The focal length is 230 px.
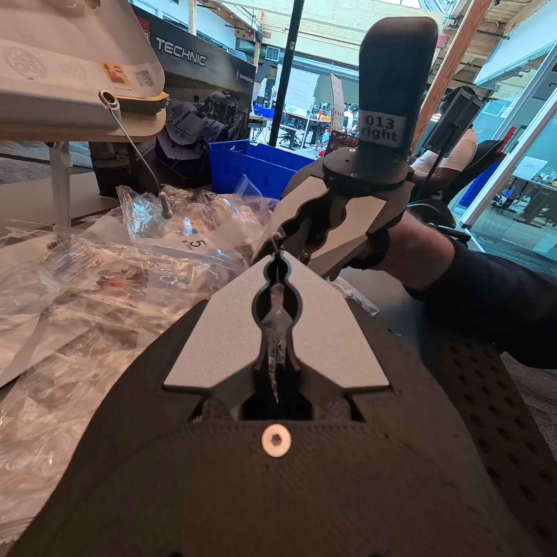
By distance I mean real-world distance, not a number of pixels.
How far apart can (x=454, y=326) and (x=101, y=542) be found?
14.85 inches

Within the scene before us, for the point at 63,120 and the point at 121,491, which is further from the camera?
the point at 63,120

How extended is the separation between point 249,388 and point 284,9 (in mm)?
7065

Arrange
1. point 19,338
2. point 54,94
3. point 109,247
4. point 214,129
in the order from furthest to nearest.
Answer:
1. point 214,129
2. point 109,247
3. point 19,338
4. point 54,94

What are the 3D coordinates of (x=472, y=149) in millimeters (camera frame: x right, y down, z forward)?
(1275, -846, 1537)

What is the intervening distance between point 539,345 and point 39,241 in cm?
59.7

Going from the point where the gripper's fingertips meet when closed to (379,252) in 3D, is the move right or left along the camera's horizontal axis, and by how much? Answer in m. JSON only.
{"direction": "right", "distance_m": 0.098}

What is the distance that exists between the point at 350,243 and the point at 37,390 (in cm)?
24.2

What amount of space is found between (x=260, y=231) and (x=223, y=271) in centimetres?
11.4

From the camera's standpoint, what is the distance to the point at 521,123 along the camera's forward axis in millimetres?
3539

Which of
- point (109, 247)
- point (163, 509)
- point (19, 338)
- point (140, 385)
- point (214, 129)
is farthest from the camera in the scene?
point (214, 129)

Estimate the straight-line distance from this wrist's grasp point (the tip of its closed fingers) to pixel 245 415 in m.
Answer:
0.13

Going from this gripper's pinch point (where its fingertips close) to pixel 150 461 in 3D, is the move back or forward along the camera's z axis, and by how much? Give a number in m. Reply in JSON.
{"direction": "back", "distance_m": 0.106}

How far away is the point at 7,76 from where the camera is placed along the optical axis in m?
0.13

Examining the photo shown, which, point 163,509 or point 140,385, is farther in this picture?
point 140,385

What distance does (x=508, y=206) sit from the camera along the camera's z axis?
374.7 cm

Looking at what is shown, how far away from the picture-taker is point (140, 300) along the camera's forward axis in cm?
22.5

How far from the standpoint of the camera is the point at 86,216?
0.36 metres

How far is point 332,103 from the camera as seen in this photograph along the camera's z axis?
479.0 cm

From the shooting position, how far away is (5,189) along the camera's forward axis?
0.37 metres

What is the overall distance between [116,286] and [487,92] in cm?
706.2

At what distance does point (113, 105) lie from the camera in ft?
0.57

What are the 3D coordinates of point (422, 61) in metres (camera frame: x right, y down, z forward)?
(0.088, -0.132, 0.142)

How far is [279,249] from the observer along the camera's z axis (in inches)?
6.63

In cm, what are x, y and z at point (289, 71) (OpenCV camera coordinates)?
(5.9, -112.2, 126.5)

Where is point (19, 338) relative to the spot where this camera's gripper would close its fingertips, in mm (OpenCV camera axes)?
(-212, 65, 40)

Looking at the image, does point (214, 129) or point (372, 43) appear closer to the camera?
point (372, 43)
